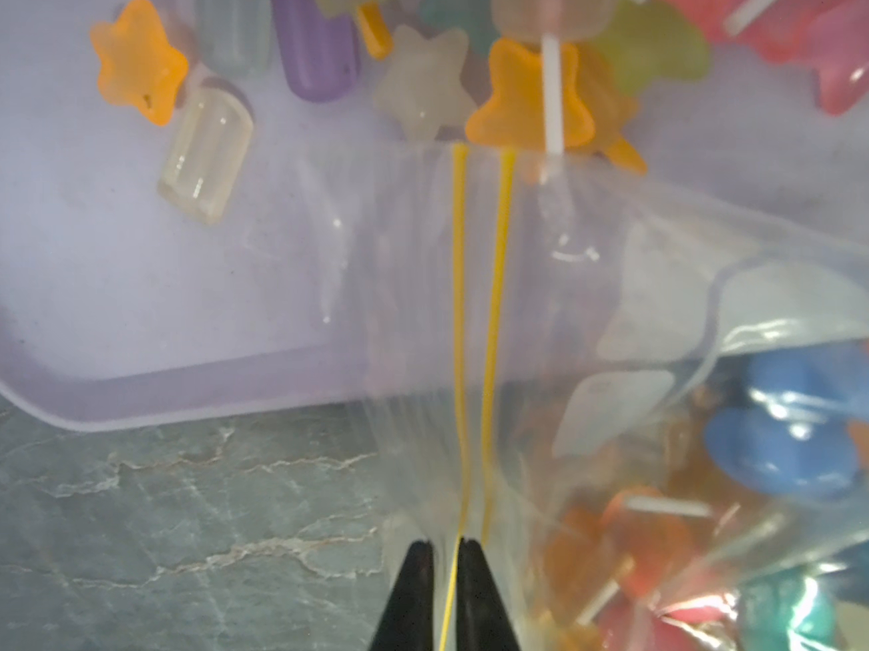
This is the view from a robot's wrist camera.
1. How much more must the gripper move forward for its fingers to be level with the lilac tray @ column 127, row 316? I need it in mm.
48mm
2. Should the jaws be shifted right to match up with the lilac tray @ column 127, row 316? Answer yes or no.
no
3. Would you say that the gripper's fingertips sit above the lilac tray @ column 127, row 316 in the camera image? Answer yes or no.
no
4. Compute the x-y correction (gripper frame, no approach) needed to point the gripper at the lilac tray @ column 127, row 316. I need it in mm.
88mm to the left / 32mm up
